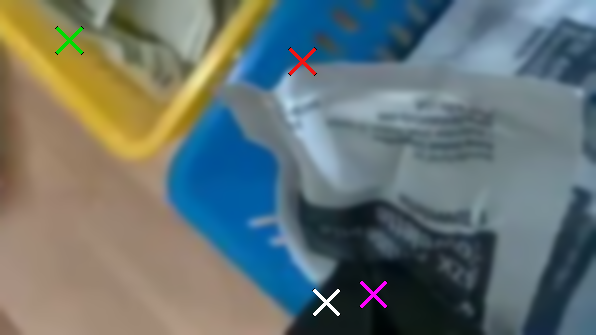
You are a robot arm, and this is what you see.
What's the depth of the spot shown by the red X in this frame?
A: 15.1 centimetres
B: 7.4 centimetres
A: 15.1 centimetres
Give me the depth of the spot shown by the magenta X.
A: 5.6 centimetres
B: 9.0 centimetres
B: 9.0 centimetres
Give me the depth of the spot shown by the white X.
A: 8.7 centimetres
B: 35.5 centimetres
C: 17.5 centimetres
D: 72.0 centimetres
A: 8.7 centimetres
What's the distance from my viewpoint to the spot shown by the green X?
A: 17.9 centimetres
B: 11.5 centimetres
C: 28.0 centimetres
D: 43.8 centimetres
A: 17.9 centimetres
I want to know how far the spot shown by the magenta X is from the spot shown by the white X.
0.8 centimetres
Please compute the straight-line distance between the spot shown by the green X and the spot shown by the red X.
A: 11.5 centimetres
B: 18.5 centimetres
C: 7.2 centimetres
C: 7.2 centimetres
